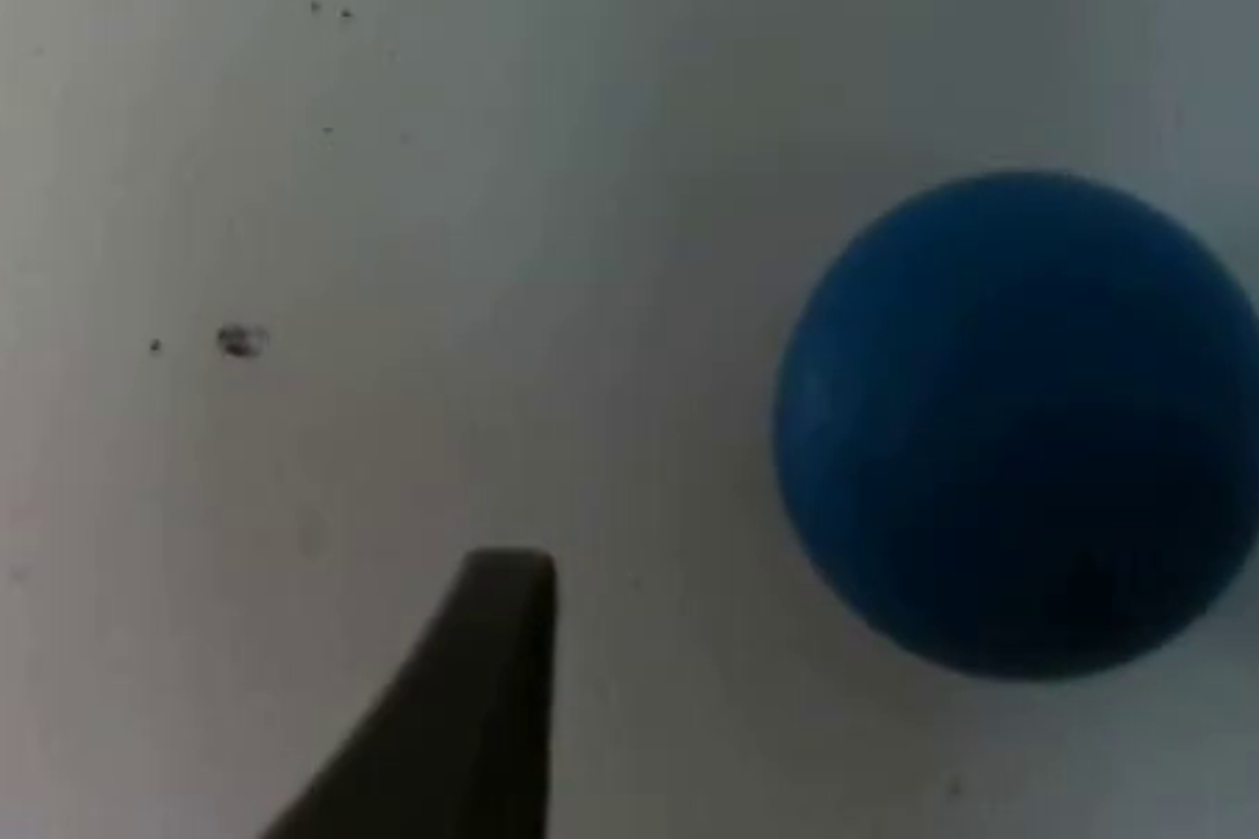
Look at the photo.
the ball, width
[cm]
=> 4.2
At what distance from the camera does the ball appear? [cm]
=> 13.6
